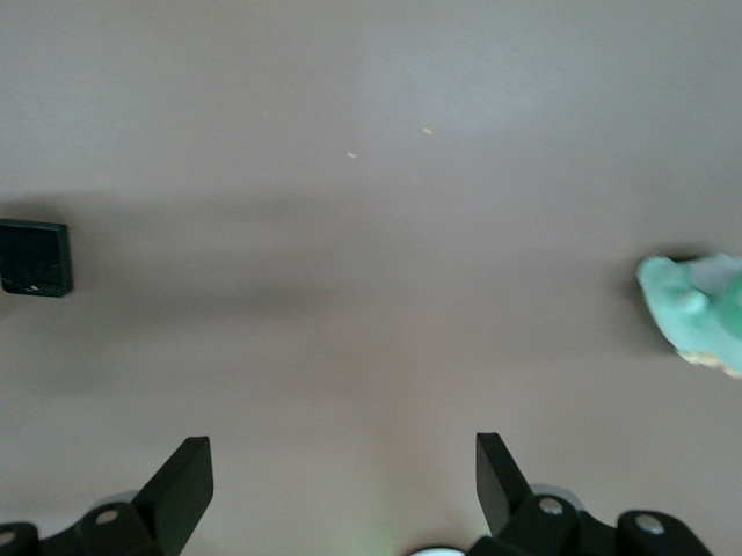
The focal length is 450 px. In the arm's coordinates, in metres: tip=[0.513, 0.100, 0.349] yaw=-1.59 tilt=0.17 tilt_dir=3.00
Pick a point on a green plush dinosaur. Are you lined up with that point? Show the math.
Green plush dinosaur: pixel (693, 295)
Where the gripper would land: (367, 244)
Error right in the picture ≈ 0.317 m
Error up in the picture ≈ -0.035 m
Picture right, in the arm's axes = (cos(yaw), sin(yaw)) = (cos(-1.59), sin(-1.59)) = (-0.019, -1.000)
Picture up, in the arm's axes = (-sin(yaw), cos(yaw)) = (1.000, -0.019)
Move = error right × picture right + error up × picture up = 0.317 × (-0.019, -1.000) + (-0.035) × (1.000, -0.019) = (-0.041, -0.316) m
New position = tip + move = (0.513, 0.100) + (-0.041, -0.316) = (0.472, -0.216) m
Length of the move = √((-0.041)² + (-0.316)²) = 0.319 m
Lined up (within 0.02 m)? 0.319 ≥ 0.02, so no
